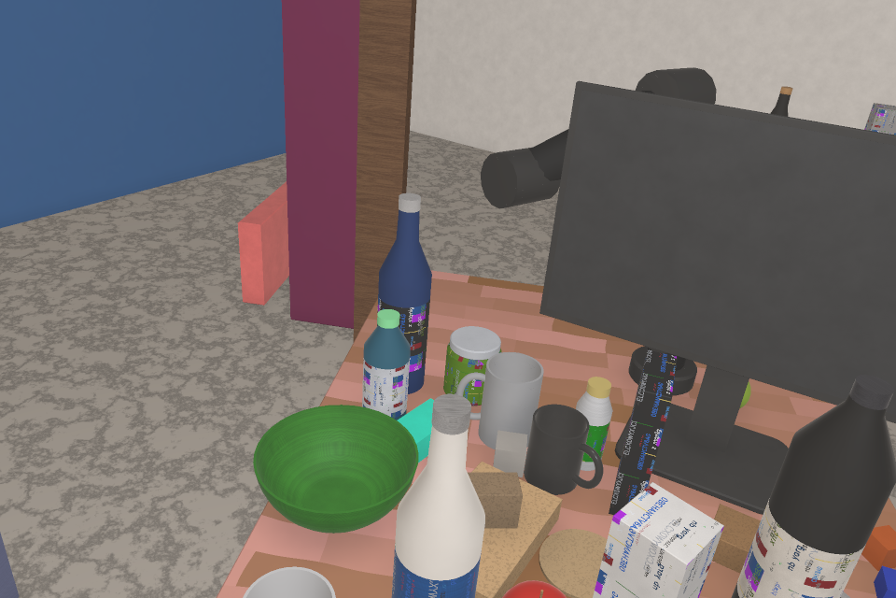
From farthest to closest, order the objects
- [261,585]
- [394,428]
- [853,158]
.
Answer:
[394,428] > [853,158] > [261,585]

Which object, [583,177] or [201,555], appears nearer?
[583,177]

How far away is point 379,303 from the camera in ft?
3.355

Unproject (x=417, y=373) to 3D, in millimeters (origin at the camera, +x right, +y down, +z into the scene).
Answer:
(-46, 111, 1066)

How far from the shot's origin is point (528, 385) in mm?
924

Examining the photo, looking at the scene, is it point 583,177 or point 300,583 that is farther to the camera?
point 583,177

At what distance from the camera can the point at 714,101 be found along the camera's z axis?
3.357 ft

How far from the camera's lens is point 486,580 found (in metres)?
0.736

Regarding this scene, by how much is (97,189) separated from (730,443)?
3.132m

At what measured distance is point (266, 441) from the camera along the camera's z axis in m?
0.850

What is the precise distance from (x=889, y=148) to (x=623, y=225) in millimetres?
302

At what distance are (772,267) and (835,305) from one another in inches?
3.25

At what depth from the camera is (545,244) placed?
10.808 ft

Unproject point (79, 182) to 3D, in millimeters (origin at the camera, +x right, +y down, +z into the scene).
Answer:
(-1665, -525, 3208)

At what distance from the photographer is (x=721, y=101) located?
3706mm

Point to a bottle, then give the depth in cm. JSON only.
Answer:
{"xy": [824, 500], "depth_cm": 62.6}

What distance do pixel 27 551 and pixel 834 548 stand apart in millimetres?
1584

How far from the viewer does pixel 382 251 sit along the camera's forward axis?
2173 millimetres
